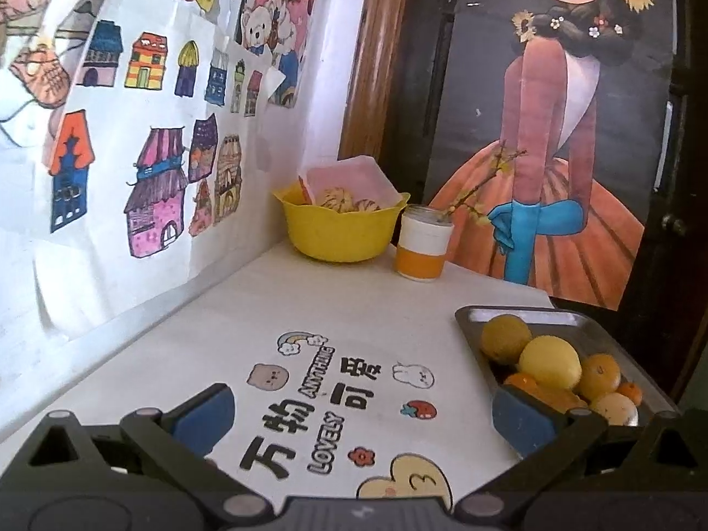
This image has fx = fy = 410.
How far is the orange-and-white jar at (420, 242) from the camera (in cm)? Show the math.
True size: about 7.7 cm
Endpoints: (399, 238), (446, 249)
Size in the image = sqrt((446 - 399)^2 + (249 - 238)^2) = 48 px
Depth = focal length * true size / size in the image = 410 * 7.7 / 48 = 65.8 cm
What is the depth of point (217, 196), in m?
0.422
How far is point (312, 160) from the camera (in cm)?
74.4
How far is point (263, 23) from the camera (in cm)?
42.8
